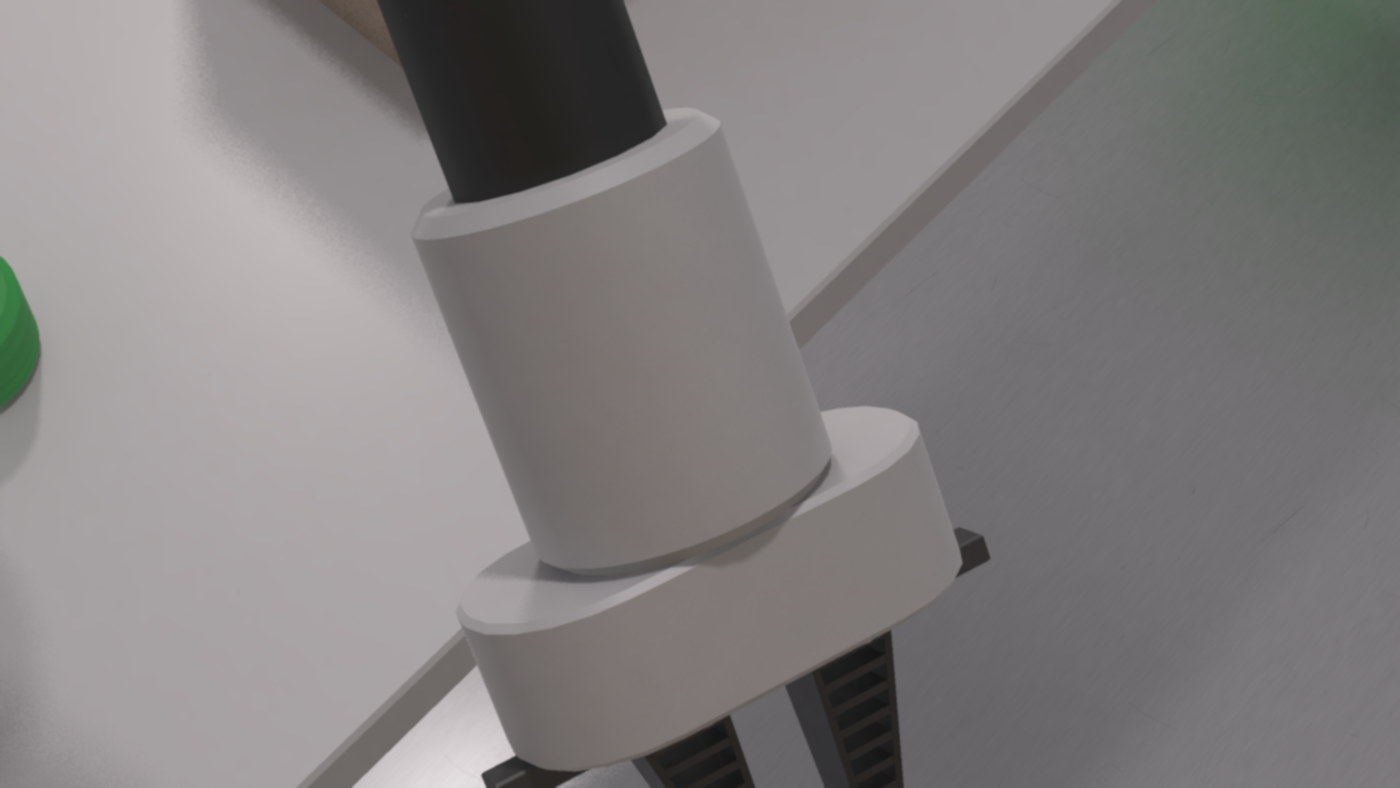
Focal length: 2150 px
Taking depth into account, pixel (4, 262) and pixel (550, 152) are 49.9 centimeters apart.
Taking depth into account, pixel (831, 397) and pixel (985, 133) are 96.7 centimeters apart.
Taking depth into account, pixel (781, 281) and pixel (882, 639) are 43.0 centimeters apart.
